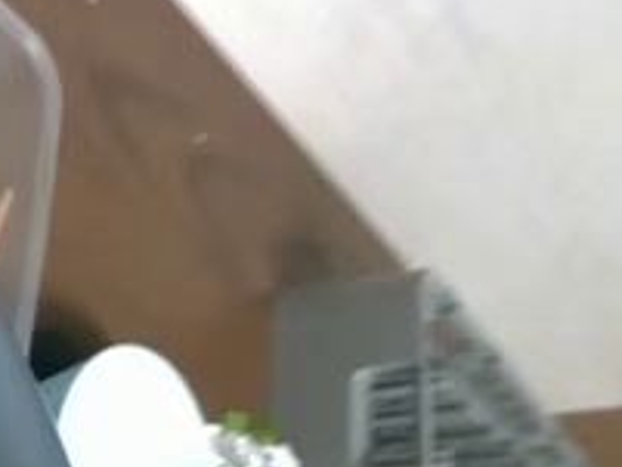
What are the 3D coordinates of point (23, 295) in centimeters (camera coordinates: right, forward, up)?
(-8.3, 28.2, -1.7)

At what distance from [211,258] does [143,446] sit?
181 mm

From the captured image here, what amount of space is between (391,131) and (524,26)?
0.129 meters

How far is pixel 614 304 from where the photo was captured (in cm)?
100.3

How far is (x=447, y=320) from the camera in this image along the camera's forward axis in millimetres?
701

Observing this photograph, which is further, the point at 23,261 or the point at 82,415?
the point at 82,415

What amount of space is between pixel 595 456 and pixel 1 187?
1.045 m

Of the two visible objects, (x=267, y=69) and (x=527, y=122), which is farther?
(x=527, y=122)

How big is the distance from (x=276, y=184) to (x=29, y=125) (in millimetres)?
406

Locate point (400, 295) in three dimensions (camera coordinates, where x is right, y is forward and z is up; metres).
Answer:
(0.051, 0.632, -0.039)

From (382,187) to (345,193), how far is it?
30 mm

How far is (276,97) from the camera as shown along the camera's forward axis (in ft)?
2.340

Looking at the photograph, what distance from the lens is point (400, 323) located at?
62.3 cm

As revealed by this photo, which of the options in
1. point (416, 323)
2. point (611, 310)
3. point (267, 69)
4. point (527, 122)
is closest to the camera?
point (416, 323)

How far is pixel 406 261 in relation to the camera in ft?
3.036

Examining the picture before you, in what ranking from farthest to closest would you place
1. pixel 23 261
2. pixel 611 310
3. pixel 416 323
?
pixel 611 310
pixel 416 323
pixel 23 261

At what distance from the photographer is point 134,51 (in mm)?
575

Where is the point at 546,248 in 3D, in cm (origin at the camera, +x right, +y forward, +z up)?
(19.3, 91.0, -1.6)

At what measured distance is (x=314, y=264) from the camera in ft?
2.451

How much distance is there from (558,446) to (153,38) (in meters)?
0.541

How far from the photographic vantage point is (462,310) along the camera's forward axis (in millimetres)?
703

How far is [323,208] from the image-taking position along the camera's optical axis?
780mm

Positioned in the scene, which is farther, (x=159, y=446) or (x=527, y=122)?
(x=527, y=122)
